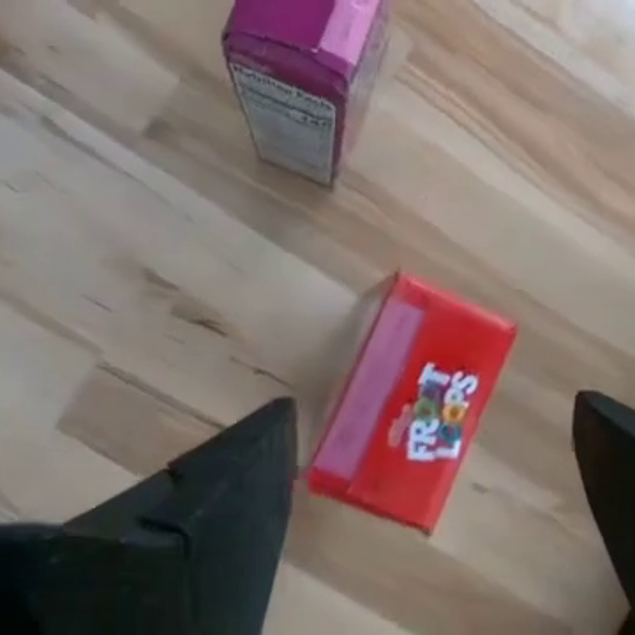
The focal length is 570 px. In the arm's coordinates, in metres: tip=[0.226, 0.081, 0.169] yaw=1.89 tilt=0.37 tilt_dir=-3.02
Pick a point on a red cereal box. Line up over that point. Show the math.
Red cereal box: at (411, 424)
Going straight down, the gripper lands at: (404, 377)
Offset right in the image ~ 0.002 m
Offset up in the image ~ -0.015 m
Image right, in the arm's axes = (cos(yaw), sin(yaw)) = (cos(1.89), sin(1.89)) = (-0.314, 0.949)
Image up, in the arm's axes = (-sin(yaw), cos(yaw)) = (-0.949, -0.314)
Move = offset right * image right + offset up * image up = 0.002 * (-0.314, 0.949) + (-0.015) * (-0.949, -0.314) = (0.014, 0.007) m
New position = tip + move = (0.226, 0.081) + (0.014, 0.007) = (0.240, 0.088) m
Distance to move = sqrt(0.014**2 + 0.007**2) = 0.016 m
Lined up already (within 0.02 m)? 0.016 < 0.02, so yes
